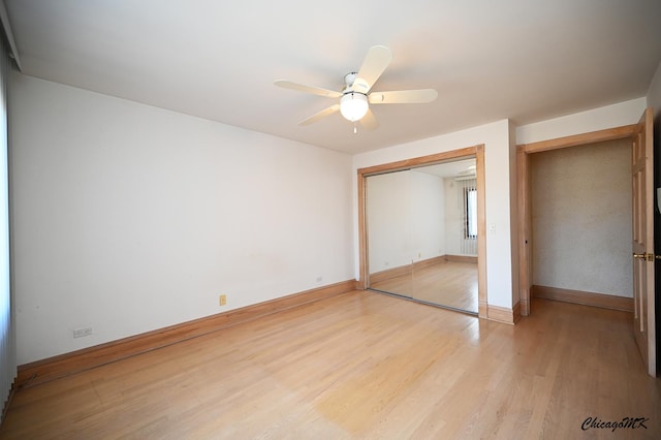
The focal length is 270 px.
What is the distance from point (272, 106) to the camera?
277cm

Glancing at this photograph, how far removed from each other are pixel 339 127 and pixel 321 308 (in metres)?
2.52

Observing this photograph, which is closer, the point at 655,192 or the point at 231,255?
the point at 655,192

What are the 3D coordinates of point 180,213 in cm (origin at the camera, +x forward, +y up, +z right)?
(295, 7, -165)

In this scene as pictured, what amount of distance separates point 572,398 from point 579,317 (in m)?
2.02

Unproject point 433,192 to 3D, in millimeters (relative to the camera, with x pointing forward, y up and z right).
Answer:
(4496, 459, 1723)

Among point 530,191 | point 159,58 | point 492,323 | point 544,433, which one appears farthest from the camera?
point 530,191

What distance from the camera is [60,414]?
182 cm

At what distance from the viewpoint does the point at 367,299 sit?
14.2 ft

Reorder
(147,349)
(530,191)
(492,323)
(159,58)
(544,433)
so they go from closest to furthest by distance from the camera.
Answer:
(544,433) < (159,58) < (147,349) < (492,323) < (530,191)

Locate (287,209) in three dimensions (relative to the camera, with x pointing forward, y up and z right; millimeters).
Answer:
(3959, 160, -633)

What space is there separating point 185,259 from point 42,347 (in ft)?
4.06

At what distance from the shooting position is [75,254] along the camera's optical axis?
2.36 metres

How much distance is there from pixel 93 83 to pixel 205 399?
8.98ft

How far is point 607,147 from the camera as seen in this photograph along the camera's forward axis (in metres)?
3.72

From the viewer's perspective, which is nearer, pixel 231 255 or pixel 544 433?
pixel 544 433

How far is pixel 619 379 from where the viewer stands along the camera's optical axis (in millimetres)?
2051

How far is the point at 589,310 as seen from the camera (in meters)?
3.56

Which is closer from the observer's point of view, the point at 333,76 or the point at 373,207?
the point at 333,76

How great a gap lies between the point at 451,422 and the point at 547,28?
8.28 feet

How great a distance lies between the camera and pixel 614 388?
1946 millimetres

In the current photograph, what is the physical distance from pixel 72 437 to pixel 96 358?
970 mm

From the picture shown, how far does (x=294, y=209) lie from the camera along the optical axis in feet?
13.3
